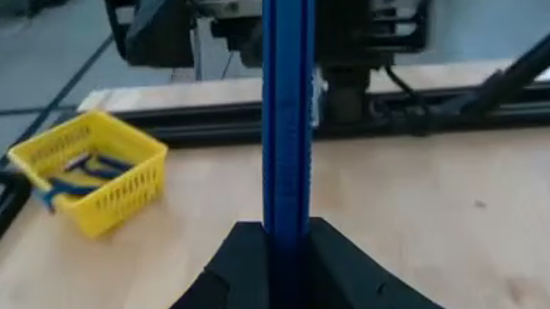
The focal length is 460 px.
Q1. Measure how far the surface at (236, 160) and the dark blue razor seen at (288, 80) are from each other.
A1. Best guess: 43.4 centimeters.

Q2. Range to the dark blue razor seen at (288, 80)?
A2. That's 8.4 centimeters.

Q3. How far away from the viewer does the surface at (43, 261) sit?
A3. I'd say 41.2 centimeters.

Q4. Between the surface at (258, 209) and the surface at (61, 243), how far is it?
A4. Close to 19.3 centimeters.

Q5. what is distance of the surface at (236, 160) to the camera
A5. It's 51.5 centimeters away.

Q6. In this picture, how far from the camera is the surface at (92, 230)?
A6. It's roughly 42.0 centimeters from the lens.

